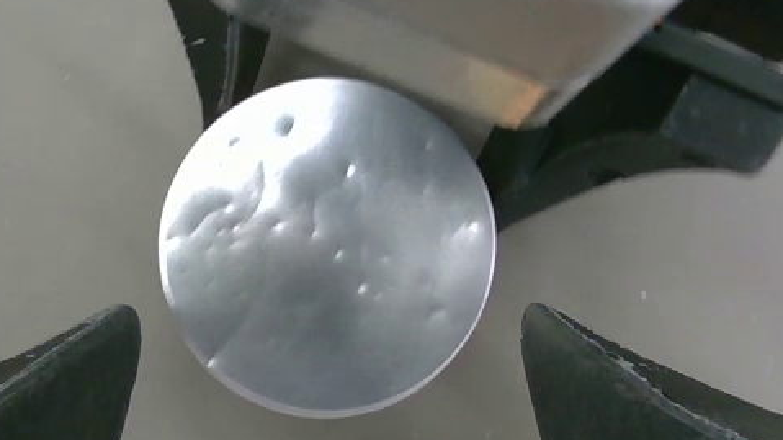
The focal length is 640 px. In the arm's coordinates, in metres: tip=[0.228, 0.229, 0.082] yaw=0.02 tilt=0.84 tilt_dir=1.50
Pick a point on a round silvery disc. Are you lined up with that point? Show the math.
Round silvery disc: pixel (329, 237)
Going straight down, the gripper lands at: (327, 327)
Offset right in the picture ≈ 0.000 m
Offset up in the picture ≈ 0.021 m
Picture right, in the arm's axes = (cos(yaw), sin(yaw)) = (cos(0.02), sin(0.02)) = (1.000, 0.020)
Picture up, in the arm's axes = (-sin(yaw), cos(yaw)) = (-0.020, 1.000)
Move = offset right × picture right + offset up × picture up = 0.000 × (1.000, 0.020) + 0.021 × (-0.020, 1.000) = (0.000, 0.021) m
Goal = tip + move = (0.228, 0.229) + (0.000, 0.021) = (0.228, 0.250) m
Distance to move = √(0.000² + 0.021²) = 0.021 m
Lined up (within 0.02 m)? 0.021 ≥ 0.02, so no
